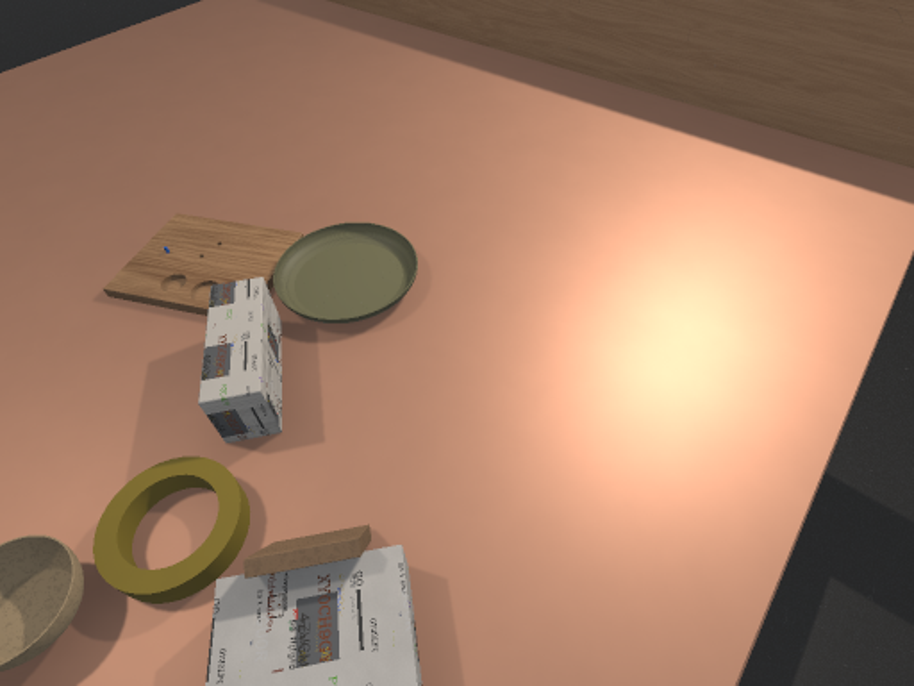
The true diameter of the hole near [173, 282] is 1 in.
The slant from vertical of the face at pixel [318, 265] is 89 degrees.
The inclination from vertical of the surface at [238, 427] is 0 degrees.
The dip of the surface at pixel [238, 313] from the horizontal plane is 0 degrees.
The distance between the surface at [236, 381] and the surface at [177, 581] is 6 in.
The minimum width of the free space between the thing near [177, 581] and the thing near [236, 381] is 1 in.
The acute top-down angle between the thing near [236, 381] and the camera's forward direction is 10 degrees.
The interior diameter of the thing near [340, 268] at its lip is 6 in.
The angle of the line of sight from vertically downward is 40 degrees.
